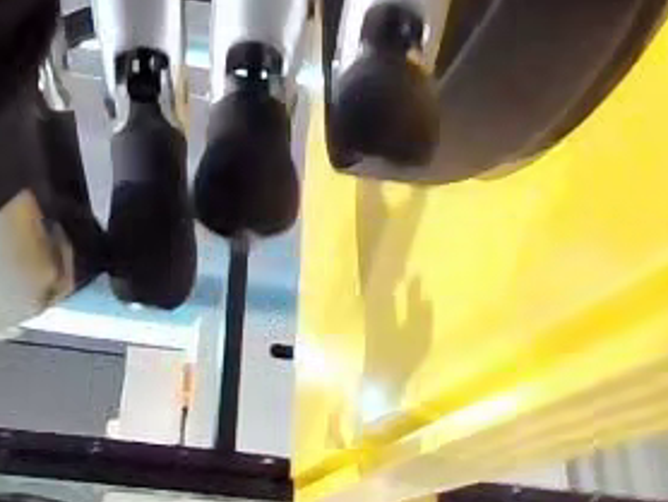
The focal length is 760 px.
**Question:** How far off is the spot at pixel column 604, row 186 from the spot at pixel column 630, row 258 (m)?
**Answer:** Roughly 0.026 m.

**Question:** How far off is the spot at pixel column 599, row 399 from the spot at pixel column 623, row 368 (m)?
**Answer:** Roughly 0.017 m.

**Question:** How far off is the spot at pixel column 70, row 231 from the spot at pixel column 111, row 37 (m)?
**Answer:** Roughly 0.040 m.

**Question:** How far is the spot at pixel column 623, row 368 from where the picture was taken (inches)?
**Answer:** Roughly 6.6 in.

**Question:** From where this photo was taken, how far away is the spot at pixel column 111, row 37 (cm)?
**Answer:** Roughly 14.5 cm.

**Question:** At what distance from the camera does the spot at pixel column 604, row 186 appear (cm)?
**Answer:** Roughly 19.4 cm.

